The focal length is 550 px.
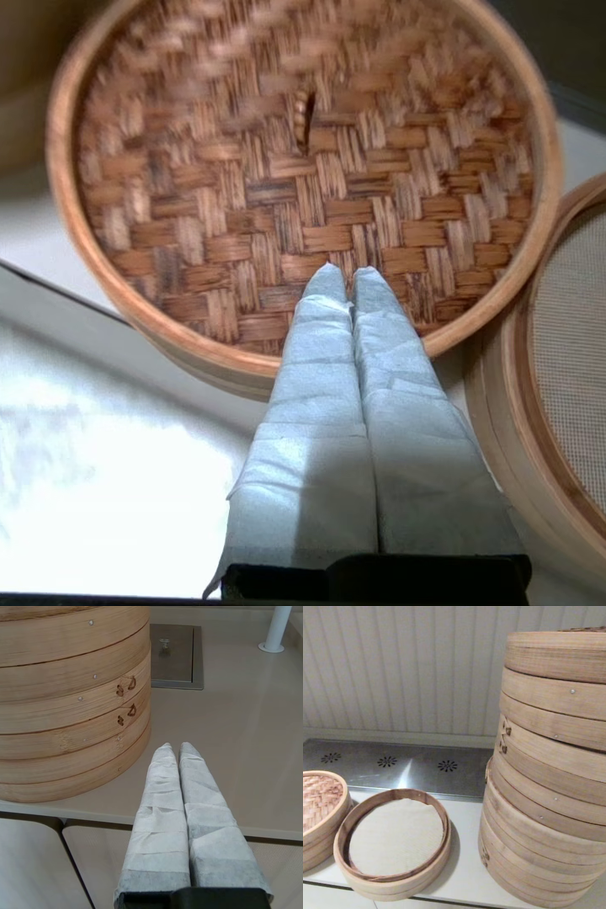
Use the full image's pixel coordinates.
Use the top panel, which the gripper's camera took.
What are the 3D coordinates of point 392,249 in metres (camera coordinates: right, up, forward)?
(0.045, 0.027, 0.276)

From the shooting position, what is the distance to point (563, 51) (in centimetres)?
42.9

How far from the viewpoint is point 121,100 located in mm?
300

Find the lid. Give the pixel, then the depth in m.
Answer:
(299, 168), 0.284 m

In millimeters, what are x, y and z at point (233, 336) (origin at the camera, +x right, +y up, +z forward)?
(-32, -16, 258)

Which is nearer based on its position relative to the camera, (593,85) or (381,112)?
(381,112)

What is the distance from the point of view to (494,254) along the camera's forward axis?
0.28 meters

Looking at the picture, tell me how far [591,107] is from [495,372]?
24.7cm

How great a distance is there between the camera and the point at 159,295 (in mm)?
264

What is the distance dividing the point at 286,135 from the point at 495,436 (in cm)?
20.0

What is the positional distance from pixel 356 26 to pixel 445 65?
2.18 inches

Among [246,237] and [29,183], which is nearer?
[246,237]

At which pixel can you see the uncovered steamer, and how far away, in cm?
[500, 437], 30.0 cm

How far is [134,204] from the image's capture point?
28.0 cm

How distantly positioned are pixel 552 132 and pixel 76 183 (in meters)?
0.25

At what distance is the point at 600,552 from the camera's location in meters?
0.26

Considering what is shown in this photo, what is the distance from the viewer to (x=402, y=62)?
0.31m

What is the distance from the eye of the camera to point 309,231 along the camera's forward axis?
275 millimetres

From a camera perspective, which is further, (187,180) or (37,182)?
(37,182)
